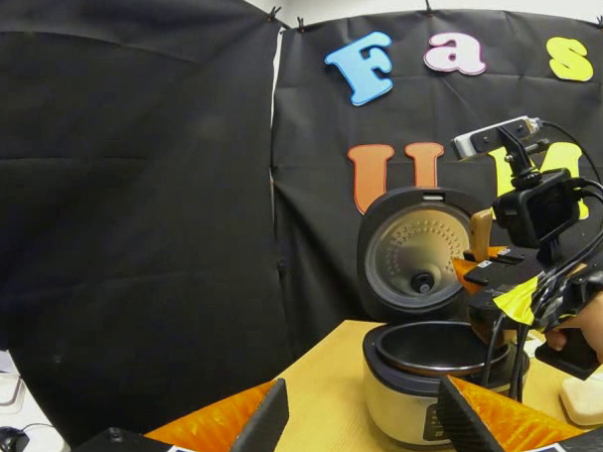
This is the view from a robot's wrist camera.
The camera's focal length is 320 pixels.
Compute the norm of the vector from the rice cooker located at 423,387 to the point at 308,95. Use a full sentence.
Measured point to point, the rice cooker located at 423,387 and the point at 308,95 are 1101 mm apart.
Q: distance between the point at 579,399 and the point at 439,107? Use a full sentence.
From the point at 579,399 to the point at 439,107 it is 989 mm.
Estimate the distance that separates the point at 159,189 and the point at 212,32. Use a full sentence.
The point at 159,189 and the point at 212,32 sit about 632 mm from each other.
How far is the point at 196,77 located from the point at 194,105? Use a full sentence.
In the real scene, the point at 196,77 and the point at 194,105 are separated by 110 mm, point to point.
depth of the rice cooker located at 423,387
Use a full sentence.
Measured from the camera, the rice cooker located at 423,387 is 297 mm away.
